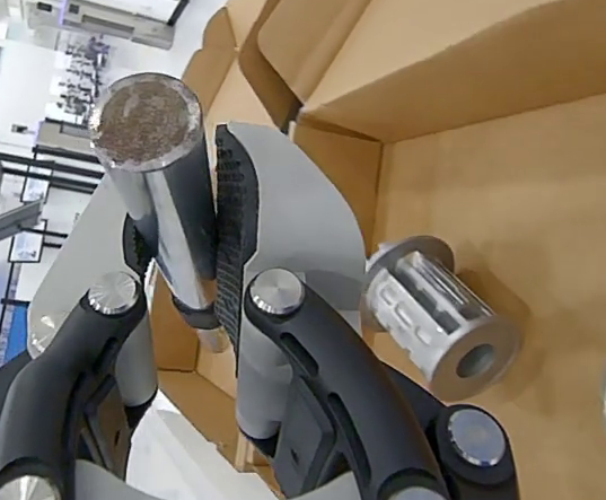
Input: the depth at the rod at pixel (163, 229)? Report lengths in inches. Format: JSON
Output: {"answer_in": 4.0}
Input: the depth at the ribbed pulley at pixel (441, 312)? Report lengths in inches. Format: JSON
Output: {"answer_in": 9.6}
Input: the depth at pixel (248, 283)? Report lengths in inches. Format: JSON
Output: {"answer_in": 3.5}
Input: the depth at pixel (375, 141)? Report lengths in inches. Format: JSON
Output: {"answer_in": 14.0}
